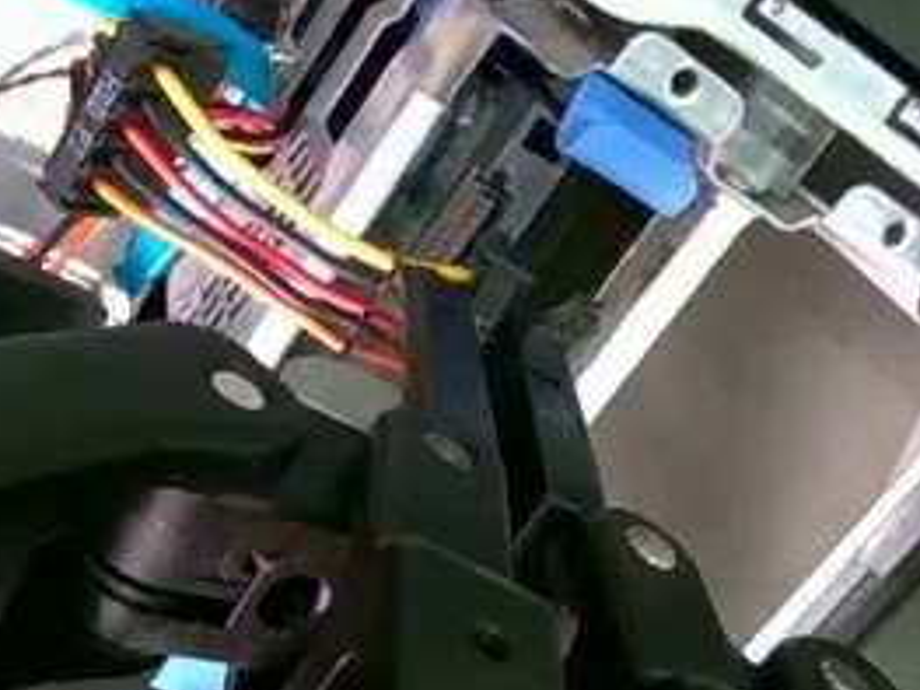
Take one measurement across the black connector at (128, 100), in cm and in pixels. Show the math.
True size ≈ 2.5 cm
Edge pixels: (45, 187), (196, 32)
Apparent size = sqrt((196 - 45)^2 + (187 - 32)^2) = 216 px
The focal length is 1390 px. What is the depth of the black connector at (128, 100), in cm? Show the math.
Depth = focal length * true size / apparent size = 1390 * 2.5 / 216 = 16.1 cm
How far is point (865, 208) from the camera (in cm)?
17.1
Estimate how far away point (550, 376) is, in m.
0.15
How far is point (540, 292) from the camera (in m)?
0.17
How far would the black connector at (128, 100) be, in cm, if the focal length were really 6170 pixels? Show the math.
Depth = focal length * true size / apparent size = 6170 * 2.5 / 216 = 71.4 cm
